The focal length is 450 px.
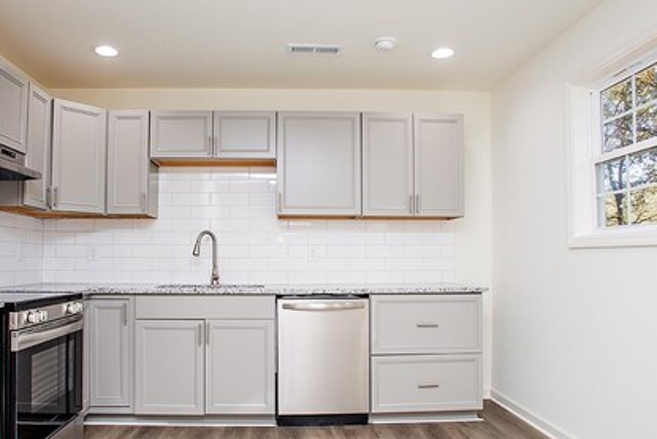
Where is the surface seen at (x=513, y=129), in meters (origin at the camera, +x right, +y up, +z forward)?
(1.40, 0.67, 3.61)

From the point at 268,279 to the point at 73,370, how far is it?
1.56 metres

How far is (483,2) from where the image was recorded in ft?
8.74

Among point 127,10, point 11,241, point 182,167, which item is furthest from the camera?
point 182,167

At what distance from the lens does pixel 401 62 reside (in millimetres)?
3397

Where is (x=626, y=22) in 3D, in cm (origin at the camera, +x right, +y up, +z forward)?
(152, 100, 251)

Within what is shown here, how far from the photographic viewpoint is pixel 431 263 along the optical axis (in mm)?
3827

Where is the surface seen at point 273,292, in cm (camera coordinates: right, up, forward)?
(-38, -51, 304)

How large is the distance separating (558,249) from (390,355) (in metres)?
1.28

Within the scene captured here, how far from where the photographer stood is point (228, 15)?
8.80 ft

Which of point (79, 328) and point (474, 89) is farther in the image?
point (474, 89)

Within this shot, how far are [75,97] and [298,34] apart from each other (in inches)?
82.3

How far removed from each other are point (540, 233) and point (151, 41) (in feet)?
9.49

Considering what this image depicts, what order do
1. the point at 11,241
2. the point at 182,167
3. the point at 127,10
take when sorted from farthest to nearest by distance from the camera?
the point at 182,167
the point at 11,241
the point at 127,10

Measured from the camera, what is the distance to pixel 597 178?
2.82 meters

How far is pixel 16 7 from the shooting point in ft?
8.31

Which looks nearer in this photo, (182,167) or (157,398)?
(157,398)

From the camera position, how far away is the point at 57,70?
3337mm

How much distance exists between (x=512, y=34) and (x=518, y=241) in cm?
143

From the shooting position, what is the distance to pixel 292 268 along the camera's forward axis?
3682mm

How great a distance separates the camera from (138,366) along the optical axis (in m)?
2.89

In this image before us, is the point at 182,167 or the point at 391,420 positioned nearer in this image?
the point at 391,420

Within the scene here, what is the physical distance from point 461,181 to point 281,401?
212 centimetres
